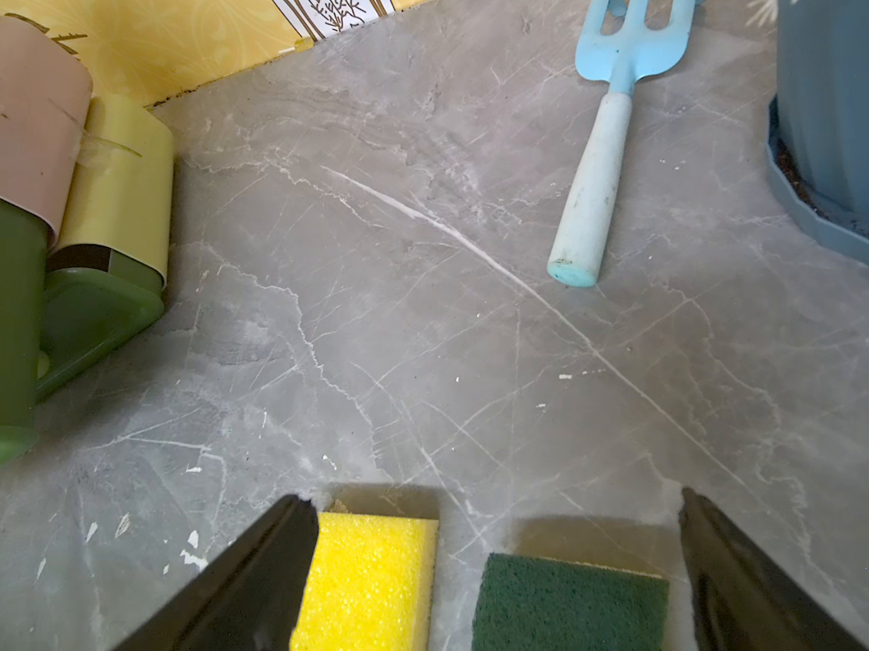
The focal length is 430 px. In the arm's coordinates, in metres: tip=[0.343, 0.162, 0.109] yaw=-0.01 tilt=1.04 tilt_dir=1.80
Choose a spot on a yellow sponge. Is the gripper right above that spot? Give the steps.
Yellow sponge: pixel (367, 594)
Where the gripper would land: (578, 530)
Gap right in the picture ≈ -0.089 m
Gap up in the picture ≈ -0.023 m
Picture right, in the arm's axes = (cos(yaw), sin(yaw)) = (cos(-0.01), sin(-0.01)) = (1.000, -0.010)
Picture up, in the arm's axes = (-sin(yaw), cos(yaw)) = (0.010, 1.000)
Move = gap right × picture right + gap up × picture up = -0.089 × (1.000, -0.010) + (-0.023) × (0.010, 1.000) = (-0.089, -0.022) m
New position = tip + move = (0.343, 0.162) + (-0.089, -0.022) = (0.254, 0.140) m
Distance to move = √((-0.089)² + (-0.022)²) = 0.092 m
Lined up (within 0.02 m)? 0.092 ≥ 0.02, so no
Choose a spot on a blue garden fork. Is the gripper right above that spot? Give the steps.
Blue garden fork: pixel (632, 54)
Where the gripper would land: (578, 530)
Gap right in the picture ≈ 0.061 m
Gap up in the picture ≈ 0.223 m
Picture right, in the arm's axes = (cos(yaw), sin(yaw)) = (cos(-0.01), sin(-0.01)) = (1.000, -0.010)
Picture up, in the arm's axes = (-sin(yaw), cos(yaw)) = (0.010, 1.000)
Move = gap right × picture right + gap up × picture up = 0.061 × (1.000, -0.010) + 0.223 × (0.010, 1.000) = (0.063, 0.222) m
New position = tip + move = (0.343, 0.162) + (0.063, 0.222) = (0.406, 0.384) m
Distance to move = √(0.063² + 0.222²) = 0.231 m
Lined up (within 0.02 m)? 0.231 ≥ 0.02, so no
